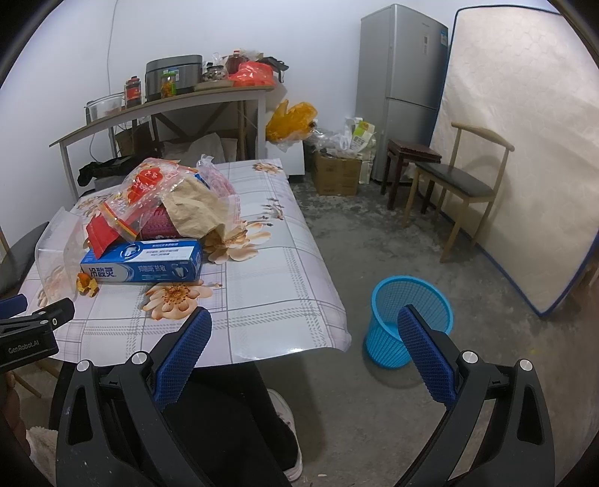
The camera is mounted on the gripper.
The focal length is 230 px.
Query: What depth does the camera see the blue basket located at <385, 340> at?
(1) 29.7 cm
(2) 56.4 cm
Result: (2) 56.4 cm
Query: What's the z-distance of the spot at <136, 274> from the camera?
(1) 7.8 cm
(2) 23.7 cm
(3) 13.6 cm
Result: (2) 23.7 cm
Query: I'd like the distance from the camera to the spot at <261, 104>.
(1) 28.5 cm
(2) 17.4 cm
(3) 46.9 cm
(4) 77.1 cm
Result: (4) 77.1 cm
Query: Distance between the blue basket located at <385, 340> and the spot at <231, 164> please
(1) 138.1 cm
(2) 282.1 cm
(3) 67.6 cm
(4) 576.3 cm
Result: (3) 67.6 cm
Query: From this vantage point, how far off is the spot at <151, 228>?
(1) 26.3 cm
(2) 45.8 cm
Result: (1) 26.3 cm
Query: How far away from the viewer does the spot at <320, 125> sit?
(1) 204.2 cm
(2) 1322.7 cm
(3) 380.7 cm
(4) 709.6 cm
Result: (1) 204.2 cm
